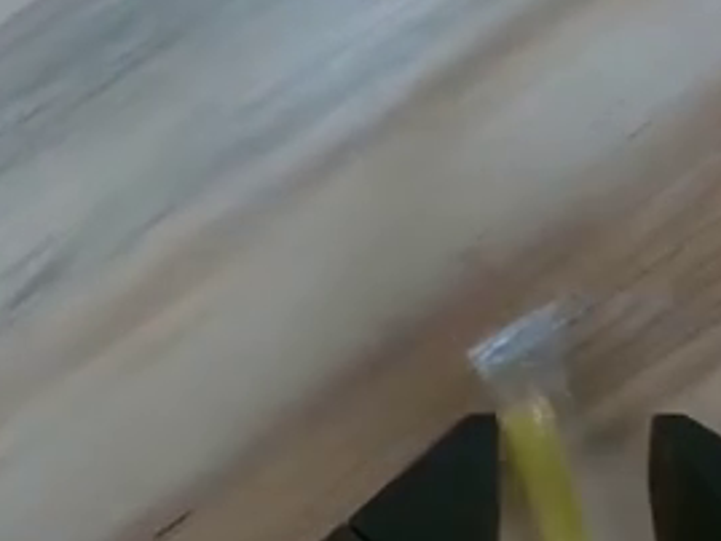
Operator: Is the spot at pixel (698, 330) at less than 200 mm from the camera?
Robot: yes
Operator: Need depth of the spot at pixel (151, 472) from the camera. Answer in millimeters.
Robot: 122 mm
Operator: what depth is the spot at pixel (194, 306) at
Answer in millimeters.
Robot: 121 mm
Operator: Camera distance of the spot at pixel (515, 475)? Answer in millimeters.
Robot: 118 mm
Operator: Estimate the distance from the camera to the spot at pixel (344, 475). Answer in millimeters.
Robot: 120 mm
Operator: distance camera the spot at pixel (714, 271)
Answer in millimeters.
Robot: 115 mm
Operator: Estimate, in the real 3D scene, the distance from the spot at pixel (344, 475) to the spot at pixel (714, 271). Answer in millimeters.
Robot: 58 mm
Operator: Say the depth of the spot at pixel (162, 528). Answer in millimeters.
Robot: 122 mm
